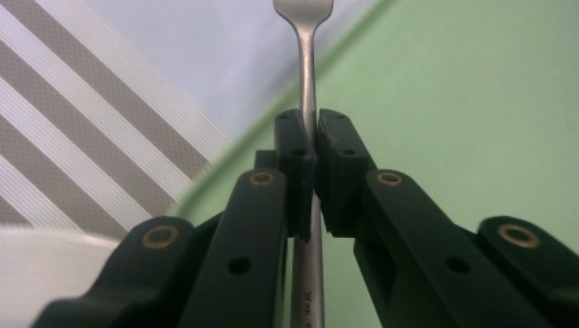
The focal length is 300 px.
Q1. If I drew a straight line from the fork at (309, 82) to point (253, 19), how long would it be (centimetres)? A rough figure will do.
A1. A string stretched from the fork at (309, 82) to point (253, 19) would measure 7 centimetres.

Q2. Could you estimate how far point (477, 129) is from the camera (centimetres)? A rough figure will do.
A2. Point (477, 129) sits 16 centimetres from the camera.

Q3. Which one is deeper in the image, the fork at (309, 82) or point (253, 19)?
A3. Between the fork at (309, 82) and point (253, 19), the one that lies farther from the camera is point (253, 19).

